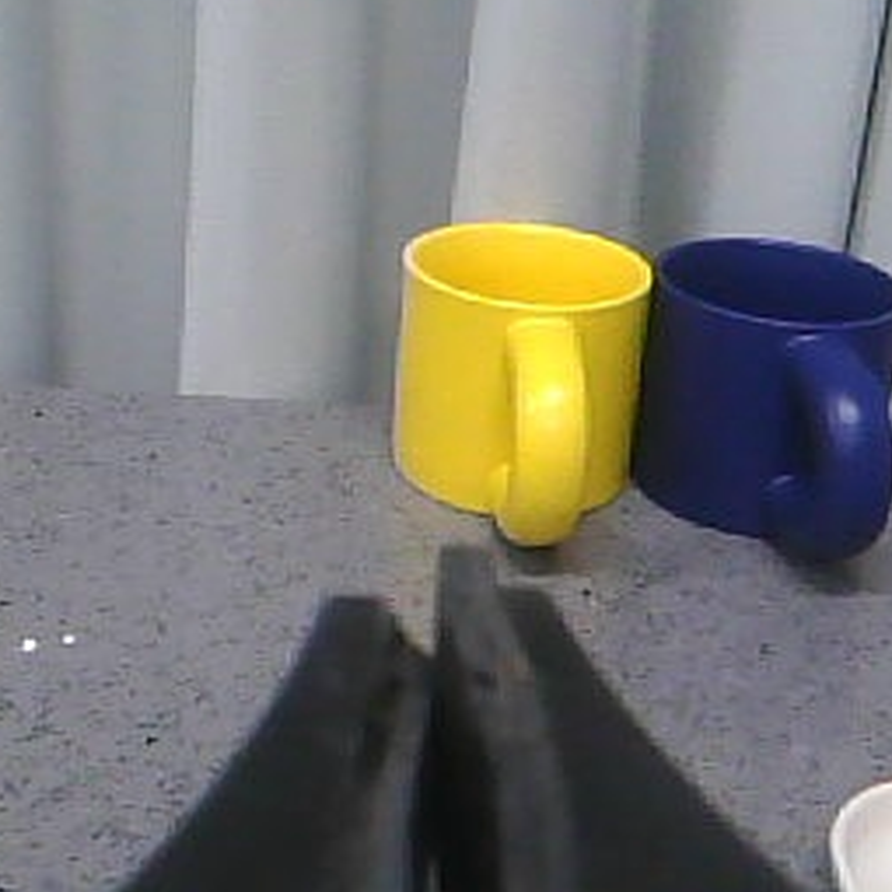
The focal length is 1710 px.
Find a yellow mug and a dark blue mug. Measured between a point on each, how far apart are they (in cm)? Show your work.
Yellow mug: at (519, 313), depth ≈ 57.1 cm
Dark blue mug: at (778, 337), depth ≈ 56.9 cm
Difference across the image ≈ 8.6 cm
Depth difference = 57.1 − 56.9 = 0.2 cm
Distance = √(difference across the image² + depth difference²) = √(8.6² + 0.2²) = 8.6 cm
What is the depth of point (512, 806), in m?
0.09
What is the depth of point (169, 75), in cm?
66.0
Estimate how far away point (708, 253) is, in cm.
64.8
